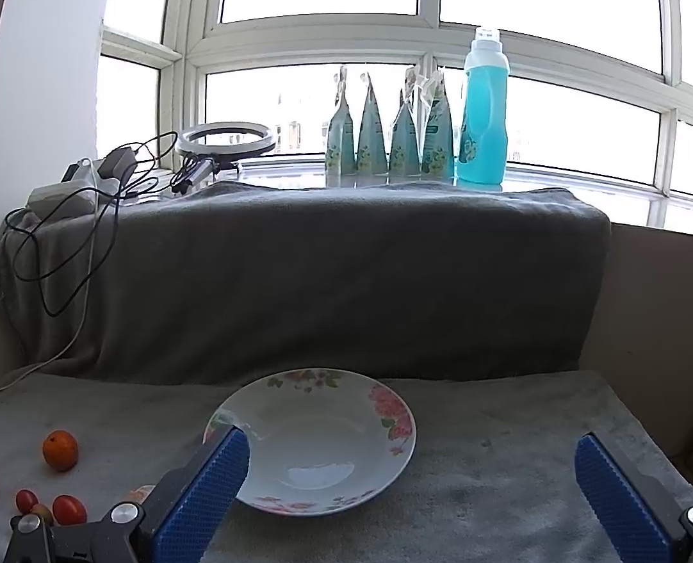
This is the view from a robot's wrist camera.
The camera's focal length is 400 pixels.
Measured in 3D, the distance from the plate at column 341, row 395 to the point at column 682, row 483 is 34 centimeters.
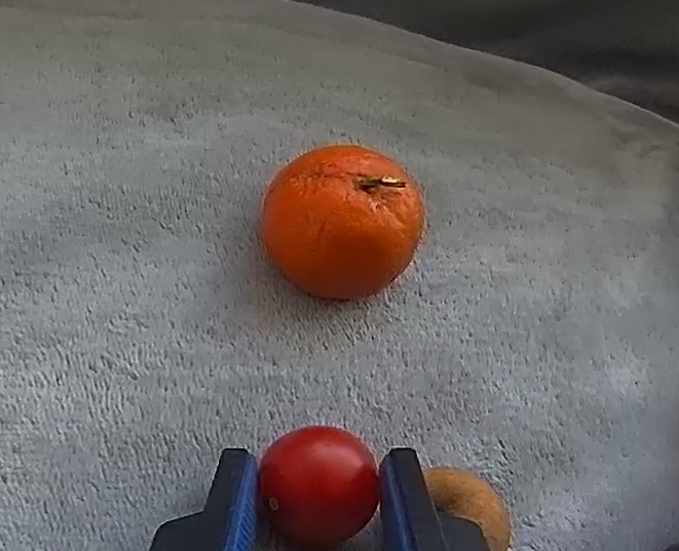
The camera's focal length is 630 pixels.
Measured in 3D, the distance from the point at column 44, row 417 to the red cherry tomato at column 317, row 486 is 6 centimeters.
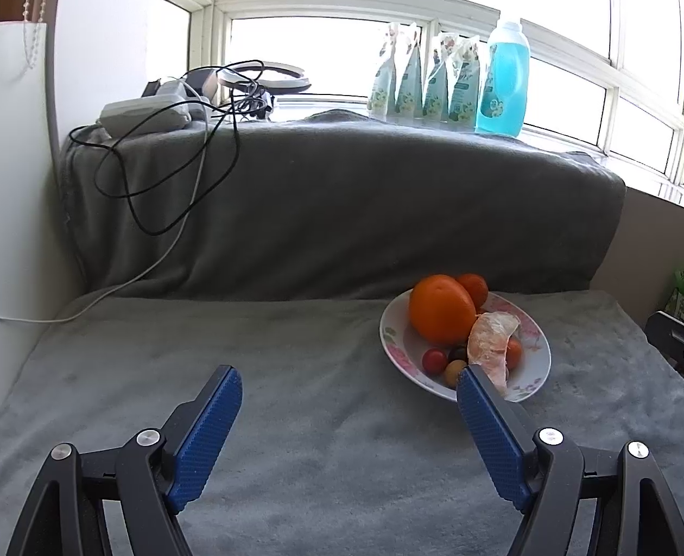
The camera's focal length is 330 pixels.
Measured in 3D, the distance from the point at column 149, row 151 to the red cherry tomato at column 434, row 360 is 38 centimeters.
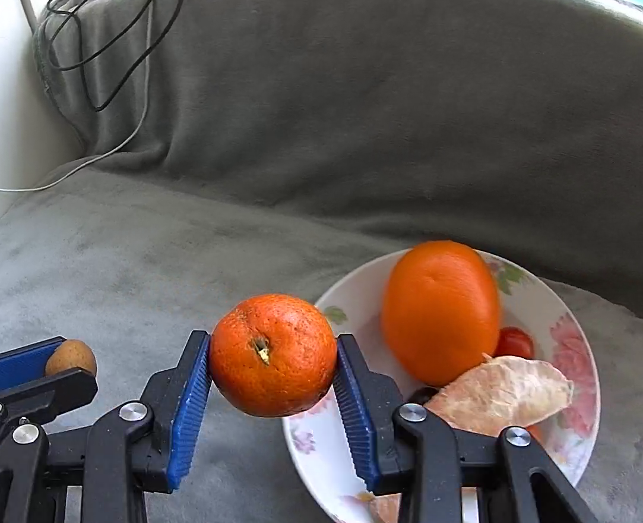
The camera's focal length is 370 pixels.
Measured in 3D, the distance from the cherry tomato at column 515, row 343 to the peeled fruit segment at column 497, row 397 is 5 centimeters.
